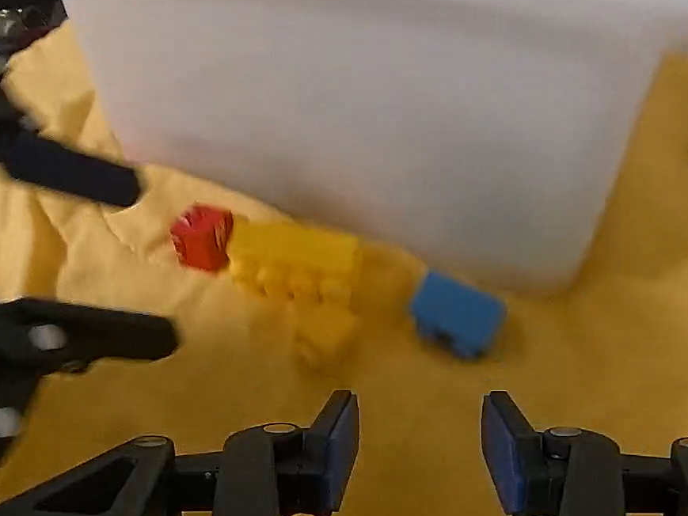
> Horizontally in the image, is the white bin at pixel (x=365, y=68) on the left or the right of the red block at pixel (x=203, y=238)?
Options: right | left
right
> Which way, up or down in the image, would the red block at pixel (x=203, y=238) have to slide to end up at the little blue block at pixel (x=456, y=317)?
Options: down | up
down
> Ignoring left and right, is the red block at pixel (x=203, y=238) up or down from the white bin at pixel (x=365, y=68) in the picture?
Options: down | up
down
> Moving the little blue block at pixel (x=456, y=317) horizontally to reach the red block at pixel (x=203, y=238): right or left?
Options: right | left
left
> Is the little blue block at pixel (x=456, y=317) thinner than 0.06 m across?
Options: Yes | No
Yes
